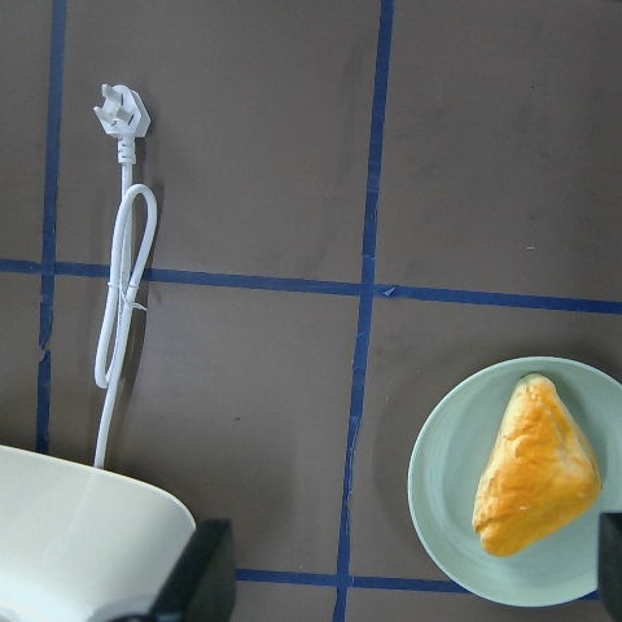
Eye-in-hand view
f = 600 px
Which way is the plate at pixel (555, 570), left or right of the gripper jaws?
right
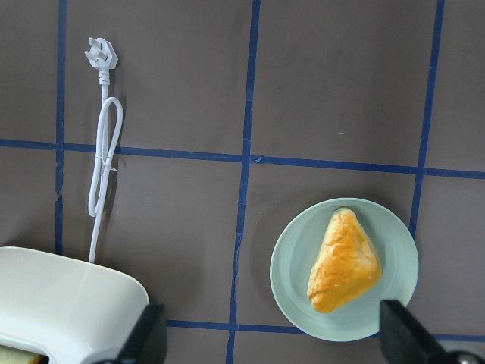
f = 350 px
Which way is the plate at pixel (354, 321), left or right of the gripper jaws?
right
